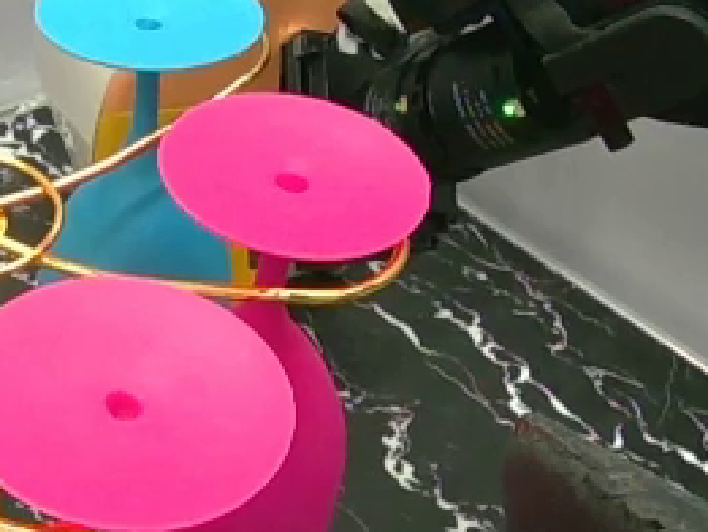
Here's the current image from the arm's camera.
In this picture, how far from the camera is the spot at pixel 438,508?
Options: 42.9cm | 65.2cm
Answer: 65.2cm
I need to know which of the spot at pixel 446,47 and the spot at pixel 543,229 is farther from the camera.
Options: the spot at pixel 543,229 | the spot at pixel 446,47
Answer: the spot at pixel 543,229
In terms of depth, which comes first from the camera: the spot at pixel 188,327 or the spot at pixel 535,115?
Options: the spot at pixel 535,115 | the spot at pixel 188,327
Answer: the spot at pixel 188,327
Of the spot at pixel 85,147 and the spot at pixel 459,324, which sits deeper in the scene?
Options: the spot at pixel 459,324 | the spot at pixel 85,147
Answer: the spot at pixel 459,324
